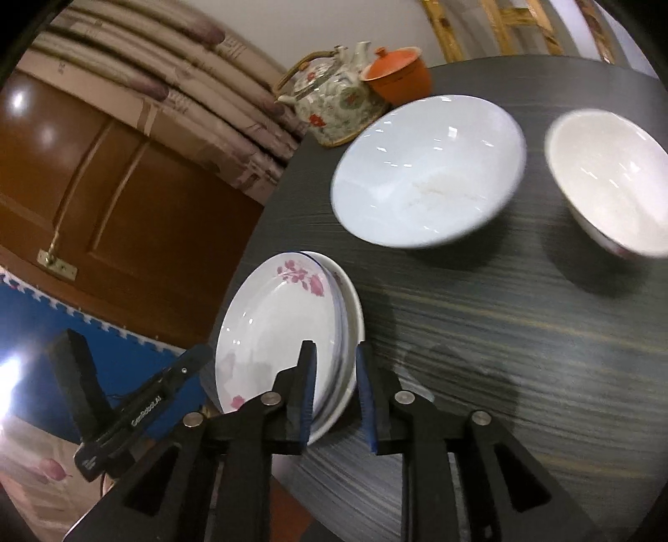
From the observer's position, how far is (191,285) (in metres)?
0.809

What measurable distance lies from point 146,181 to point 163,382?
0.782 metres

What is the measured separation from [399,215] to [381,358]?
114 mm

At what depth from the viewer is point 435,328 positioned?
166 millimetres

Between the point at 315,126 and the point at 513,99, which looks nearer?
the point at 513,99

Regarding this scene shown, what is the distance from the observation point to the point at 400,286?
0.197 metres

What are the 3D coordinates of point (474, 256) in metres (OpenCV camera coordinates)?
(0.102, -0.019, 0.164)

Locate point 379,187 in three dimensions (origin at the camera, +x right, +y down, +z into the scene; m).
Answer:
(0.041, -0.082, 0.209)

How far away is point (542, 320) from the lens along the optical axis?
0.118 meters

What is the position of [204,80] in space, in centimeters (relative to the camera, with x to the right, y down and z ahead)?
(-36.2, -57.1, 48.8)

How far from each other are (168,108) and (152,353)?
790mm

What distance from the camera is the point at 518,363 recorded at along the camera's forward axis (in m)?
0.120

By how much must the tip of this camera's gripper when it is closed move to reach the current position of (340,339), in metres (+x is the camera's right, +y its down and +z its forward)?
(0.004, 0.000, 0.032)

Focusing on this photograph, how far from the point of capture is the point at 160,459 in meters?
0.046

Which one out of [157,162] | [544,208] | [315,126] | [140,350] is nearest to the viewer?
[544,208]

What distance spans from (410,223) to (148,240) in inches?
32.52

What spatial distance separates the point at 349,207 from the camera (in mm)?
186

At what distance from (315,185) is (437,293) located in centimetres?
23.8

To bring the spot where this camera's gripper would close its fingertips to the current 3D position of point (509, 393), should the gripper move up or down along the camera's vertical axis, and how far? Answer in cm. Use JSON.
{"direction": "down", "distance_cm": 3.0}

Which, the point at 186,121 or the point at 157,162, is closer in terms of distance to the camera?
the point at 186,121

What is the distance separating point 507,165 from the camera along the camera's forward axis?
11.9cm

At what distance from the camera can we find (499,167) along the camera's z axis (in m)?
0.133

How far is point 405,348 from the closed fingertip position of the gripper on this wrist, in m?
0.069

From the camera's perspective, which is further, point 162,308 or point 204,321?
point 204,321

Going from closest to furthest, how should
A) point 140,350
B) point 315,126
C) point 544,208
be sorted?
point 544,208
point 315,126
point 140,350

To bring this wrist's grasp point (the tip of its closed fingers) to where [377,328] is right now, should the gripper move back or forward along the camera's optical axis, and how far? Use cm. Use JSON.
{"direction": "forward", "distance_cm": 6.7}

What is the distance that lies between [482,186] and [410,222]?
0.217 ft
